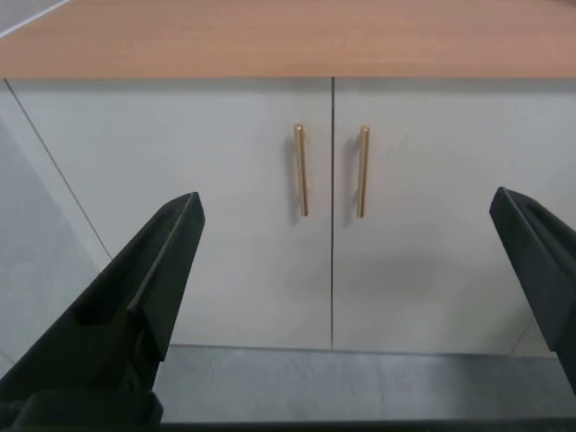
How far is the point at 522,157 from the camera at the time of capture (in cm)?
46.3

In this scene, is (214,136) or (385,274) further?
(385,274)

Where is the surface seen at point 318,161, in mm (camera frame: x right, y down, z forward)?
(39, -69, 496)

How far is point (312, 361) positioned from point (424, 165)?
60.5cm

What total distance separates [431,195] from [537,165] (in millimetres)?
136

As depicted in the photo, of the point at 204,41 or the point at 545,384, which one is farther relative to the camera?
the point at 545,384

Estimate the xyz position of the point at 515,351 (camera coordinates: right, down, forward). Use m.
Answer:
(0.488, 0.291, 0.791)

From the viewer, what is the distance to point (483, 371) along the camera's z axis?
2.843 feet

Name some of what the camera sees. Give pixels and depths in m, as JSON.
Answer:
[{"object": "cabinet doors", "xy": [214, 240], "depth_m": 0.622}]

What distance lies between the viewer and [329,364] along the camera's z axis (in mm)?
906

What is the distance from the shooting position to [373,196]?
53.0cm

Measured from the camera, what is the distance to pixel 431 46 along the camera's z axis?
0.401m

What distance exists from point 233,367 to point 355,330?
0.324 m

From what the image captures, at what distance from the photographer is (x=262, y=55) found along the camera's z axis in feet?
1.319

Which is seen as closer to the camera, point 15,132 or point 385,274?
point 15,132

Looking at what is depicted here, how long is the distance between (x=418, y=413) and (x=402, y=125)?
67.5 centimetres

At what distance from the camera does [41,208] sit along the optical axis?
0.573 metres

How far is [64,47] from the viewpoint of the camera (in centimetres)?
44.1
